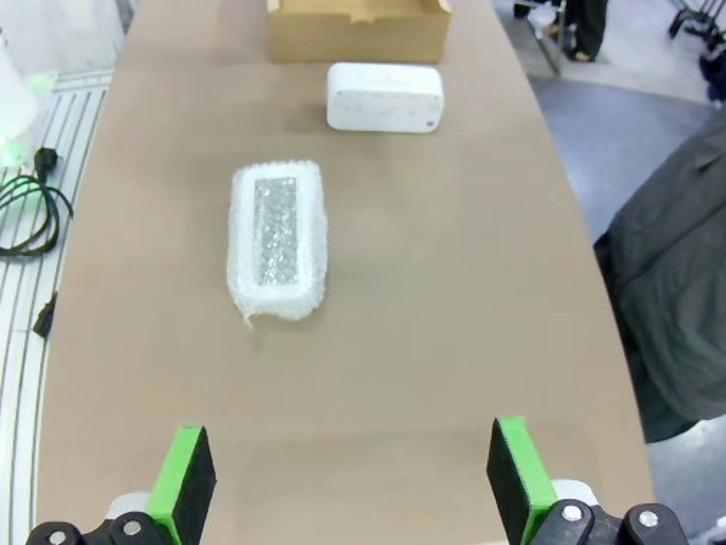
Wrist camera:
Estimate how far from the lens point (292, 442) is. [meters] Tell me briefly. That's 0.443 meters.
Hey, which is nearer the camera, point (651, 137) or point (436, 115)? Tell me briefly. Going with point (436, 115).
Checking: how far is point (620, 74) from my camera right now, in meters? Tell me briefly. Around 2.314 meters.
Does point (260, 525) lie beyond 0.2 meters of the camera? yes
